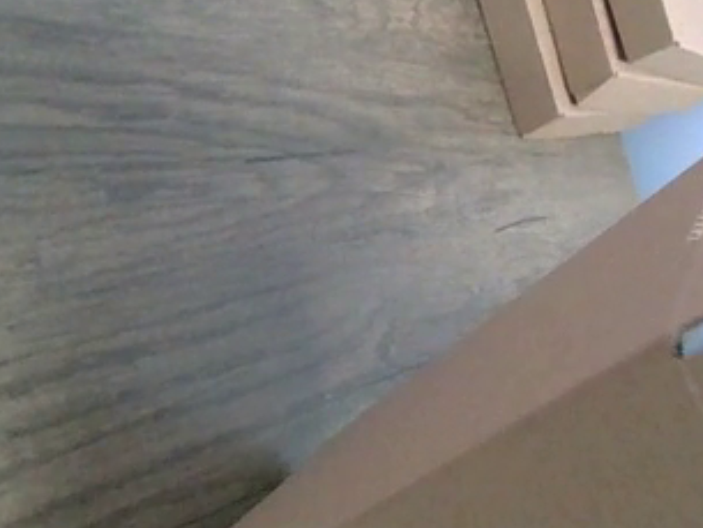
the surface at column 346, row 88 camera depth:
43.5 centimetres.
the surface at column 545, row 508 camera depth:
13.6 centimetres.
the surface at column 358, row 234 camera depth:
41.3 centimetres.
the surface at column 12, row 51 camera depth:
29.5 centimetres.
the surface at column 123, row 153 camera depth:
32.0 centimetres.
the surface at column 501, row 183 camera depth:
53.1 centimetres.
